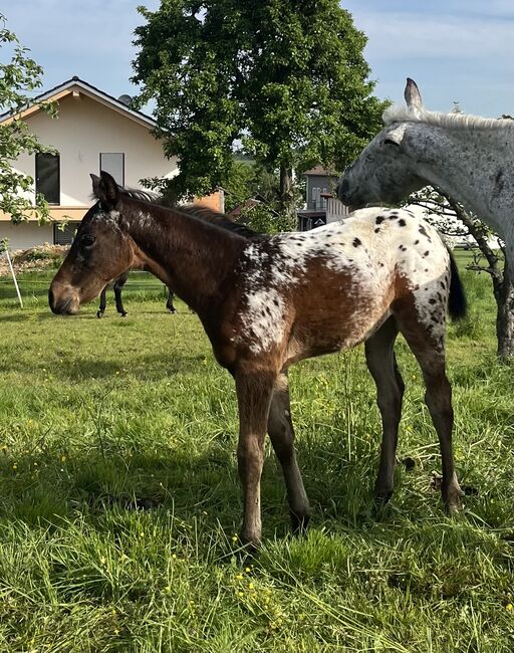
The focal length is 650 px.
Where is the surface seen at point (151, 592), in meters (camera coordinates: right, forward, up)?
(-0.48, 2.95, -1.20)

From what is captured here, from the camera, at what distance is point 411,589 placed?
306 cm

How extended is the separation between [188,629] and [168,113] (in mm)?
14622

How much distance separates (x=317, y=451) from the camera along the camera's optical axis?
450 cm

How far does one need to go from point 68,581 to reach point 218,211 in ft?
6.83

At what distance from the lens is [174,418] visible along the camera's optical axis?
5.34 m

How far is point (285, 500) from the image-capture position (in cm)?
393

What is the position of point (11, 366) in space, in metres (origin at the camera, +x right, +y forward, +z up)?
(-3.36, 8.88, -0.54)

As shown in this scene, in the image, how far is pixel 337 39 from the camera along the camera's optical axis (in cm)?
1605

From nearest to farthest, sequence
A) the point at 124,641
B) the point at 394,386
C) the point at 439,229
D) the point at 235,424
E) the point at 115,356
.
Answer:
the point at 124,641
the point at 394,386
the point at 235,424
the point at 439,229
the point at 115,356

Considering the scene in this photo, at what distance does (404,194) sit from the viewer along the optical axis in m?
4.21

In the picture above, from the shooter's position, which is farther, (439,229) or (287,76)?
(287,76)

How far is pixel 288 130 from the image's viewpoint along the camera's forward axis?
15141mm

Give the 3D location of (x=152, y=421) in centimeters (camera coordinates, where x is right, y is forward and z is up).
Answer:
(-84, 518, -76)

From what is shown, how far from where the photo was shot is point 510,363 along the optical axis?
7.09 m

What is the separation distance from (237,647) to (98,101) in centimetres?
2312

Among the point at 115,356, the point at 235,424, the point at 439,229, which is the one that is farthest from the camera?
the point at 115,356

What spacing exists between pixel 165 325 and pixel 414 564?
32.2 feet

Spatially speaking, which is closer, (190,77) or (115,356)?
(115,356)

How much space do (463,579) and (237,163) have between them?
597 inches

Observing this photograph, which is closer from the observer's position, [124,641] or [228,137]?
[124,641]

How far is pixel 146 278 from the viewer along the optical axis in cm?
2231

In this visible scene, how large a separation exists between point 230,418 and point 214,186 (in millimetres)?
11674
